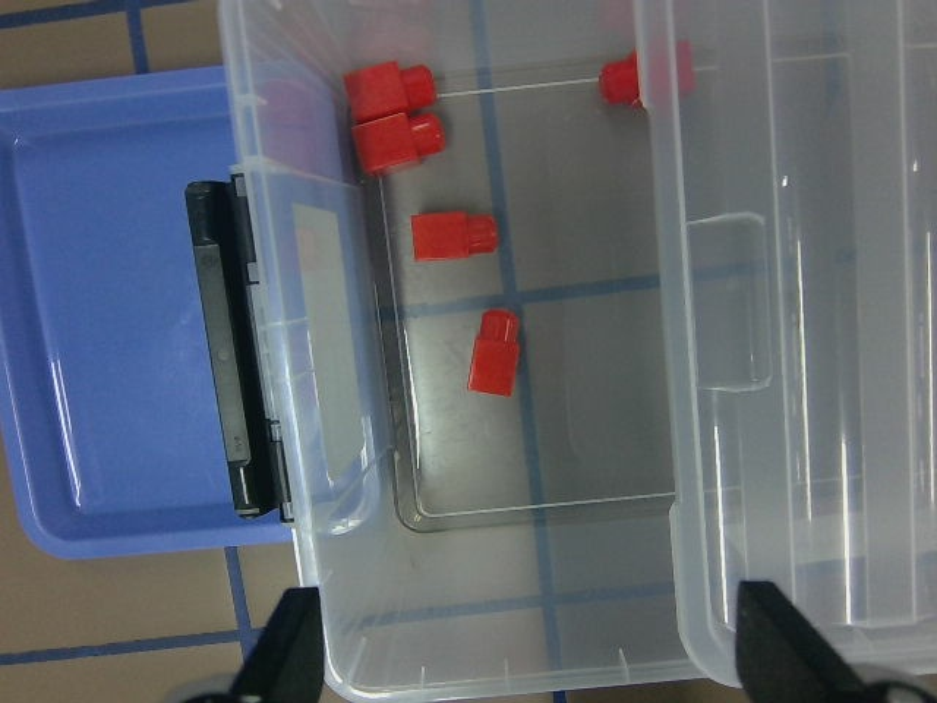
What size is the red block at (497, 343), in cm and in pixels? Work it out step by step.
Physical size ≈ 5.7 cm
Endpoints: (489, 392), (503, 311)
Apparent size = sqrt((503 - 489)^2 + (392 - 311)^2) = 82 px
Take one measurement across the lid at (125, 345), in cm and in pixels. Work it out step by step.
Physical size ≈ 33.1 cm
Endpoints: (88, 83), (154, 551)
Apparent size = sqrt((154 - 88)^2 + (551 - 83)^2) = 473 px
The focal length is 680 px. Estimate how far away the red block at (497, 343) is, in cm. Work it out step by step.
Distance = focal length * physical size / apparent size = 680 * 5.7 / 82 = 47.3 cm
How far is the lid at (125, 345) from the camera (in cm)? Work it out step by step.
Distance = focal length * physical size / apparent size = 680 * 33.1 / 473 = 47.6 cm
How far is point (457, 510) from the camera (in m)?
0.512
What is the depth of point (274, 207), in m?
0.323
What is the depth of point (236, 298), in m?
0.349
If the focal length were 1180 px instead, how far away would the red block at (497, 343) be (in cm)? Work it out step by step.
Distance = focal length * physical size / apparent size = 1180 * 5.7 / 82 = 82.0 cm
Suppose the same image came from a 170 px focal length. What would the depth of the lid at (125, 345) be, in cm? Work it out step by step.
Distance = focal length * physical size / apparent size = 170 * 33.1 / 473 = 11.9 cm
